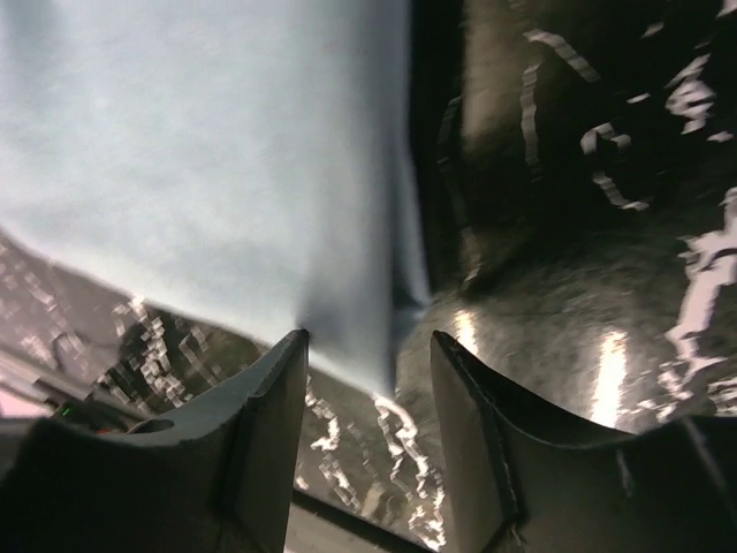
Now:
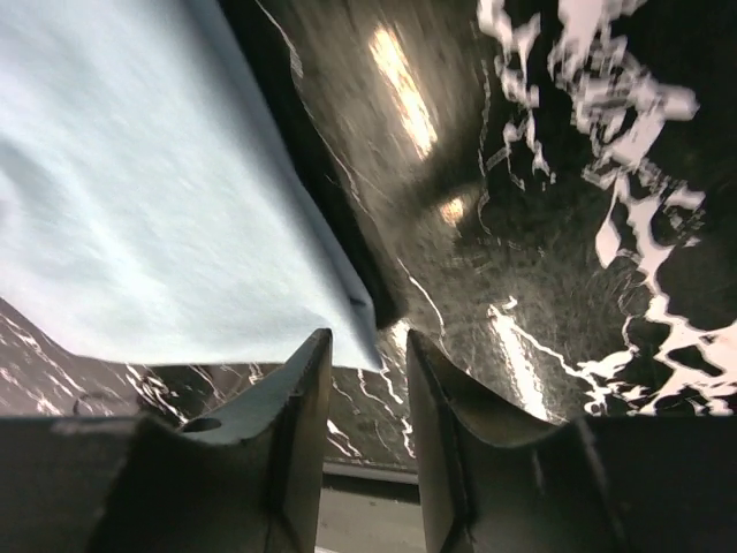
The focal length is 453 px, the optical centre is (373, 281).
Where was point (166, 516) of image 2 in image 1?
on the gripper
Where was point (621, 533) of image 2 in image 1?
on the gripper
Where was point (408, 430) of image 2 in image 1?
[419, 514]
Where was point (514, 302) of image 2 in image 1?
hidden
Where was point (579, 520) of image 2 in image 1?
on the gripper
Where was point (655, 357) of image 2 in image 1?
out of view
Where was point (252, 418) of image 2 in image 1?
on the gripper
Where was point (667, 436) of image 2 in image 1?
on the gripper
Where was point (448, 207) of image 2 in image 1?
hidden
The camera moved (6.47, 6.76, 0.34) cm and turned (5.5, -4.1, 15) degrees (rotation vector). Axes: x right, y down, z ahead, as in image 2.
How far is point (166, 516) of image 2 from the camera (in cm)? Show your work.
Same point in image 1: it moves with the camera, so can't triangulate
Depth by eye ≈ 3.8 cm
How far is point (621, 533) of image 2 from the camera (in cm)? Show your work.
Same point in image 1: it moves with the camera, so can't triangulate
Depth by eye ≈ 2.9 cm
